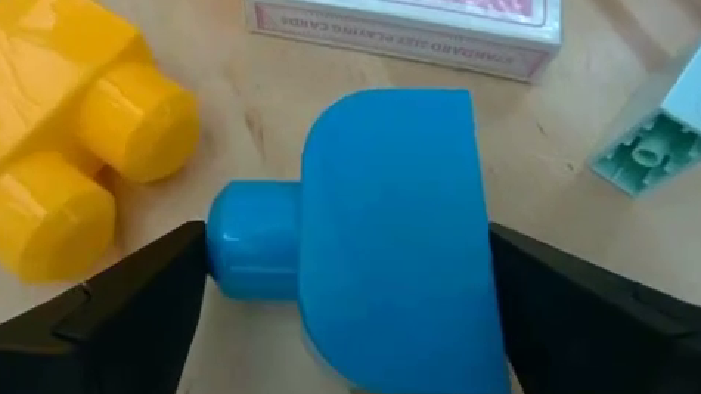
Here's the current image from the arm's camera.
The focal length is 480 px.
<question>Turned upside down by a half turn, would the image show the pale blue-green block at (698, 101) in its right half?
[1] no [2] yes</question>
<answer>[1]</answer>
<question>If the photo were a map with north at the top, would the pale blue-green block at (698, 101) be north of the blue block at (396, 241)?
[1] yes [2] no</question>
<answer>[1]</answer>
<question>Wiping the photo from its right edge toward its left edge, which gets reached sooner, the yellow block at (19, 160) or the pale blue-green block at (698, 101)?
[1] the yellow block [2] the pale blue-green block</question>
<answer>[2]</answer>
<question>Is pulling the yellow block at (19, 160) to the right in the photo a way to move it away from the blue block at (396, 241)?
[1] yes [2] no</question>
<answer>[2]</answer>
